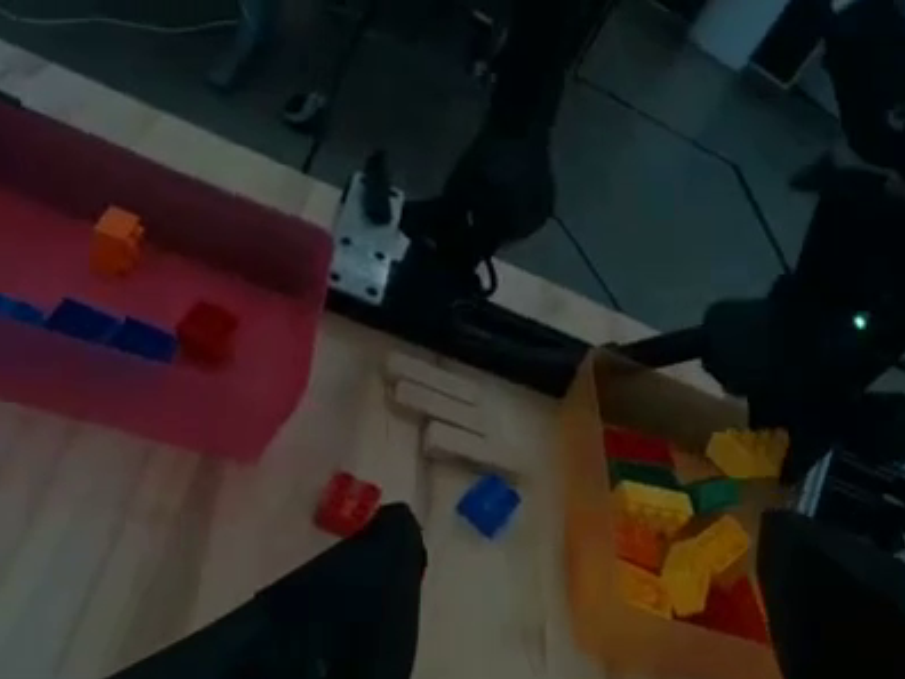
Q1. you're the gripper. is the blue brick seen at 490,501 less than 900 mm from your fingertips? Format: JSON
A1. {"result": true}

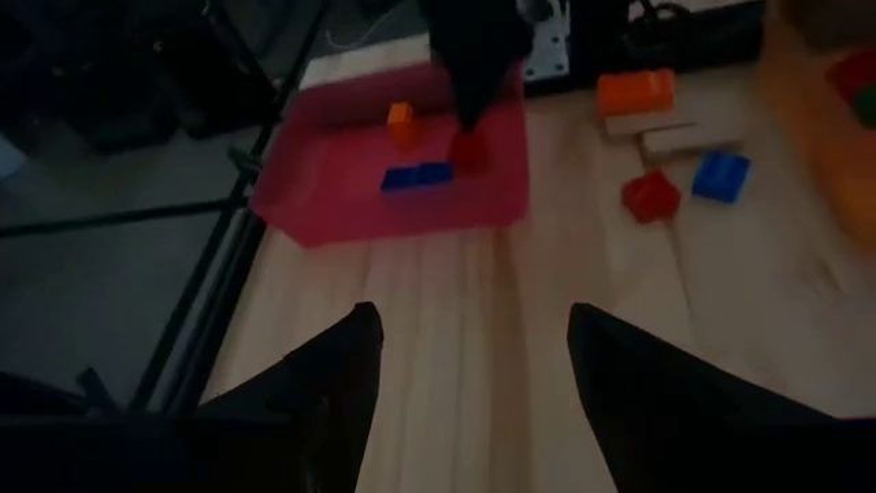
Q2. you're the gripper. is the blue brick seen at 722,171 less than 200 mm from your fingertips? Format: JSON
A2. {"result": false}

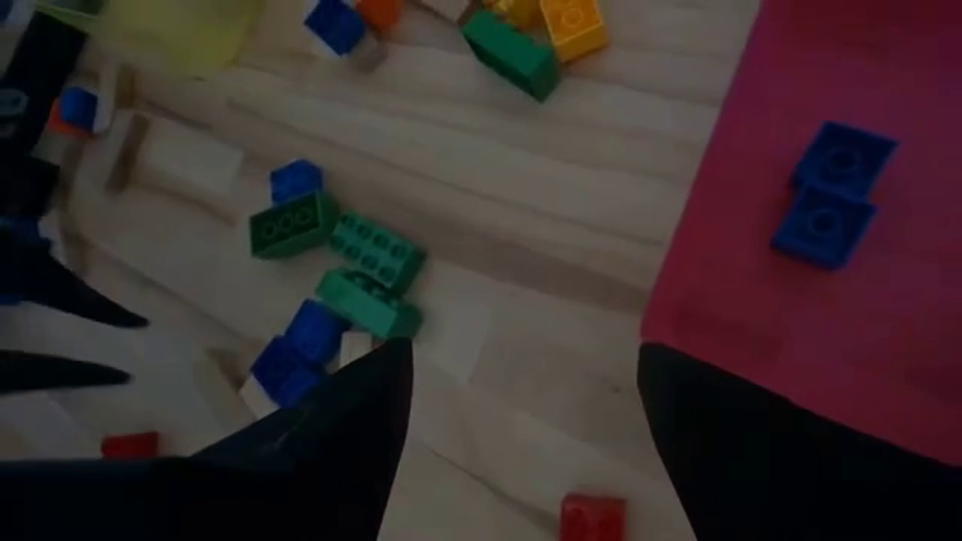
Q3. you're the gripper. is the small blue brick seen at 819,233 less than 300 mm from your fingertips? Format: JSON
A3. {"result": true}

